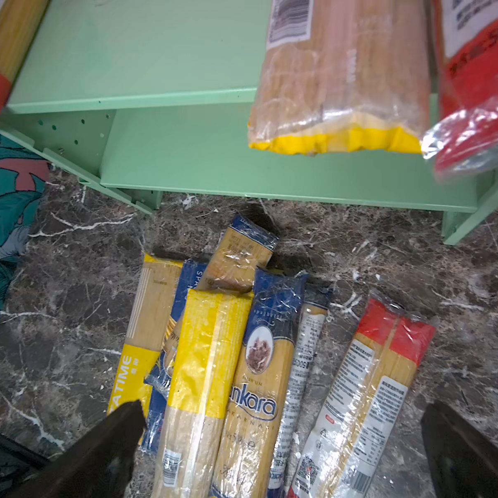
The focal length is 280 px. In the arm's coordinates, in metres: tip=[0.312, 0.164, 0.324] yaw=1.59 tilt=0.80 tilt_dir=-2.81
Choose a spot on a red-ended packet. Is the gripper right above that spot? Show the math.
Red-ended packet: pixel (343, 448)
Spot straight below the gripper: (345, 364)
Gap right in the picture ≈ -0.008 m
Gap up in the picture ≈ -0.088 m
Picture right, in the arm's axes = (cos(yaw), sin(yaw)) = (cos(1.59), sin(1.59)) = (-0.019, 1.000)
Picture up, in the arm's axes = (-sin(yaw), cos(yaw)) = (-1.000, -0.019)
Move = gap right × picture right + gap up × picture up = -0.008 × (-0.019, 1.000) + (-0.088) × (-1.000, -0.019) = (0.088, -0.006) m
New position = tip + move = (0.312, 0.164) + (0.088, -0.006) = (0.400, 0.158) m
Distance to move = √(0.088² + (-0.006)²) = 0.088 m
Lined up (within 0.02 m)? 0.088 ≥ 0.02, so no
